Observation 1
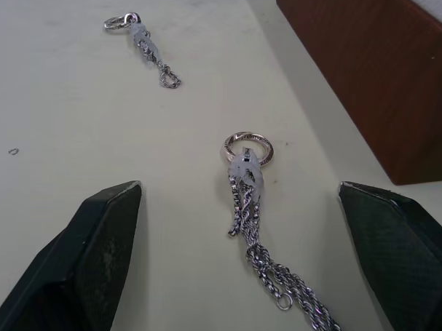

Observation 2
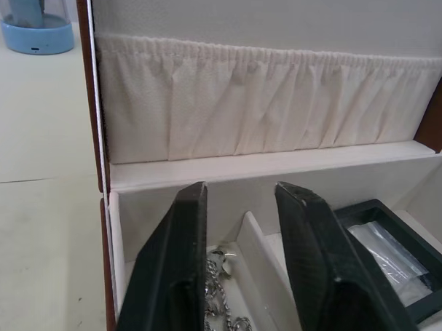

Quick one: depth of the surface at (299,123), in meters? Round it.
0.17m

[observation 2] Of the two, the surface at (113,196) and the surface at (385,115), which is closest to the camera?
The surface at (113,196)

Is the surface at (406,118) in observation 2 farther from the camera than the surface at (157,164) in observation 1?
Yes

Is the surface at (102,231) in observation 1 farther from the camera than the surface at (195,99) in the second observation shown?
No

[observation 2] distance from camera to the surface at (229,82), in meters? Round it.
0.14m

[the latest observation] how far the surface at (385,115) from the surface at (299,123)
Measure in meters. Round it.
0.07m

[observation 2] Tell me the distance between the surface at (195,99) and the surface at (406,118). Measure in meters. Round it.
0.16m

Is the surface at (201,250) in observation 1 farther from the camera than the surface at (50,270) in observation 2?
No

